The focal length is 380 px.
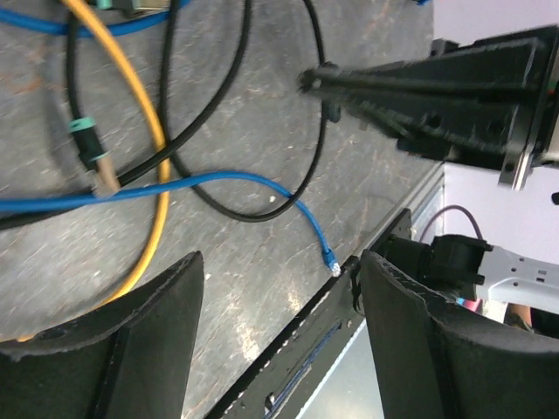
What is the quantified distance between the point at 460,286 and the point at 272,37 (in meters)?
0.375

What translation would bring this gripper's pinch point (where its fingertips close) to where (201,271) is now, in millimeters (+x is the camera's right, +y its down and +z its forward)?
(-30, 4, -11)

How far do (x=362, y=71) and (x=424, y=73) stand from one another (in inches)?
1.34

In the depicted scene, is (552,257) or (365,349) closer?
(365,349)

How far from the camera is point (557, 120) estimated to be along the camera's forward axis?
17.7 centimetres

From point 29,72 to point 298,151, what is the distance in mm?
241

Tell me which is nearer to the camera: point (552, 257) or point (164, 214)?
point (164, 214)

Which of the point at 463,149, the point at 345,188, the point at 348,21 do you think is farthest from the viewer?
the point at 345,188

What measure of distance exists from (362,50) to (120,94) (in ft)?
1.050

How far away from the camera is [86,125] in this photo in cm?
20.0

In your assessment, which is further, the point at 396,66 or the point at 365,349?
the point at 365,349

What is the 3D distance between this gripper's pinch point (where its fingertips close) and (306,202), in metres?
0.267

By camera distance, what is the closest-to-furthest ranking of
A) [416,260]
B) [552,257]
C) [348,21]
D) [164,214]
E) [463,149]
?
[463,149] → [164,214] → [348,21] → [416,260] → [552,257]

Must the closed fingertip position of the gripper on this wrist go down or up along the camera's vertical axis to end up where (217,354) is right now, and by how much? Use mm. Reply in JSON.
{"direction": "down", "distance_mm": 112}

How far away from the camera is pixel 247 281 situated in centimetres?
35.8

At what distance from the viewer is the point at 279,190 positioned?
361mm

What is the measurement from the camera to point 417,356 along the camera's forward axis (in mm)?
82

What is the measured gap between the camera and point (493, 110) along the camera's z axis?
0.184m

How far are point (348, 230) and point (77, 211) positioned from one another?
0.348 meters

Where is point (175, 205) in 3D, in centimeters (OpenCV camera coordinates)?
(-7.6, -0.3, 28.1)

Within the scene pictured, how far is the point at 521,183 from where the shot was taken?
191mm

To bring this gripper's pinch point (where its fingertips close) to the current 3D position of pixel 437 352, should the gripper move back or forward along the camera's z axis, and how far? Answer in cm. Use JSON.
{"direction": "back", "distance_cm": 7.8}

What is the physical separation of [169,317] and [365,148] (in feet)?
1.446

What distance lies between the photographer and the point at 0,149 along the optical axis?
0.629 ft

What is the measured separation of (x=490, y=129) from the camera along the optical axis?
0.609 ft

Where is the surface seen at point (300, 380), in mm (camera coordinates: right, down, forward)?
(26, 207, 455)

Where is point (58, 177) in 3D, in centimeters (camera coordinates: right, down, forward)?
(-12.5, -1.8, 21.6)
